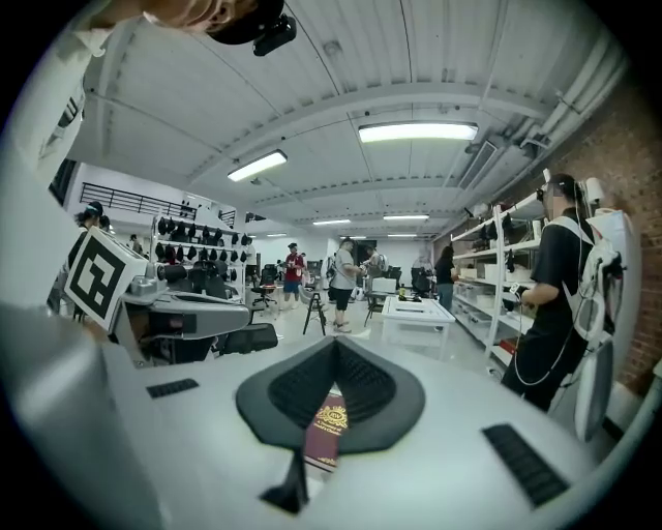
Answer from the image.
1. please estimate depth for the surface at (286, 185)
(1) 11 feet
(2) 37 feet
(3) 6 feet
(4) 20 feet
1
2. please estimate depth for the surface at (325, 333)
(1) 5 feet
(2) 8 feet
(3) 3 feet
2
3. please estimate depth for the surface at (421, 129)
(1) 2 feet
(2) 8 feet
(3) 1 foot
(4) 4 feet
4
